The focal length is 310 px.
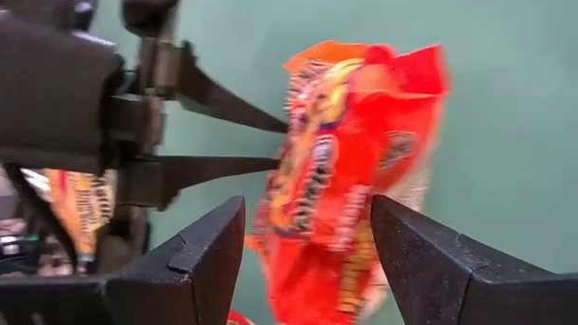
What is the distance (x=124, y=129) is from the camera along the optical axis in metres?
0.149

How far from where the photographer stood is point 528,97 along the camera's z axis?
4.98 inches

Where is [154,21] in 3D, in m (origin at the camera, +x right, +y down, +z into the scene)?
(-0.069, -0.072, 0.156)

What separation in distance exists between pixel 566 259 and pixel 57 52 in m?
0.209

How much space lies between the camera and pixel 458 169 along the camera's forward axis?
142 millimetres

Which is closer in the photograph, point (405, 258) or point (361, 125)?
point (405, 258)

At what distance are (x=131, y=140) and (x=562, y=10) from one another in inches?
7.63

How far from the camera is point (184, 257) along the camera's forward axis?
64 millimetres

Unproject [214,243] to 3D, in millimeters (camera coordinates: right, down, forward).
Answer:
(-17, 19, 72)

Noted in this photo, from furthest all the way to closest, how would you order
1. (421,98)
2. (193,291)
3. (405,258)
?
(421,98)
(405,258)
(193,291)

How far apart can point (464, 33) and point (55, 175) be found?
1.255ft

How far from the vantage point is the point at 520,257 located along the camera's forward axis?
128mm

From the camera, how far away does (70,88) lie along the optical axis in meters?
0.120

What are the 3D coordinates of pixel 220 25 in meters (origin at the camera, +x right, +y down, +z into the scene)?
(-0.055, -0.111, 0.248)

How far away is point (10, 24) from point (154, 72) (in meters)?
0.059

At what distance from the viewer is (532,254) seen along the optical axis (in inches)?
4.93

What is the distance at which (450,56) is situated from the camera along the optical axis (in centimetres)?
14.4

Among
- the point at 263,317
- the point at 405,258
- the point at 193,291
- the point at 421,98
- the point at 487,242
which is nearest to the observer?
the point at 193,291

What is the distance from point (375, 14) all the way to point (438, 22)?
0.112 ft

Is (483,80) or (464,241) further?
(483,80)

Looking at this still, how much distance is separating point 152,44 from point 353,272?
0.147 metres

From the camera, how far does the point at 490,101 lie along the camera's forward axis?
0.134 m
